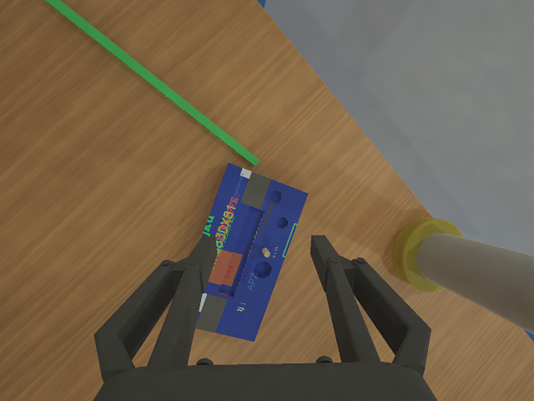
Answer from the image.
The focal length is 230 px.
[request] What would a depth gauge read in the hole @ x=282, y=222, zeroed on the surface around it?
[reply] ~0.4 cm
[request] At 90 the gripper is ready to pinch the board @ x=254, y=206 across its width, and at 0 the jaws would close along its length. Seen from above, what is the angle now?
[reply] ~69°
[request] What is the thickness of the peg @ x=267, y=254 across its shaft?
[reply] ~0.6 cm
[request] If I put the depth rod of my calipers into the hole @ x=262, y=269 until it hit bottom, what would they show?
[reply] ~0.5 cm
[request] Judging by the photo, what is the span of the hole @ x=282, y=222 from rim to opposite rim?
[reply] ~1.2 cm
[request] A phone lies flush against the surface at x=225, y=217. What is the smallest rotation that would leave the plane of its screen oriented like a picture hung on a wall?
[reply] ~90°
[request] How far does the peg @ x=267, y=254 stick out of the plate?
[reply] ~1.2 cm
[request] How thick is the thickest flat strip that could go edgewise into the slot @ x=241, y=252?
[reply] ~1.6 cm
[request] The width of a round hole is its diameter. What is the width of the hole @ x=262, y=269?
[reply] ~1.8 cm
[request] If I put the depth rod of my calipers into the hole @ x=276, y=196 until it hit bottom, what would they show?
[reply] ~0.3 cm
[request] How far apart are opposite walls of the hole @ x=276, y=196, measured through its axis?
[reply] ~1.3 cm
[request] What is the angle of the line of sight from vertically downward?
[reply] ~12°
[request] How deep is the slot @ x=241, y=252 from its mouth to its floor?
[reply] ~0.4 cm
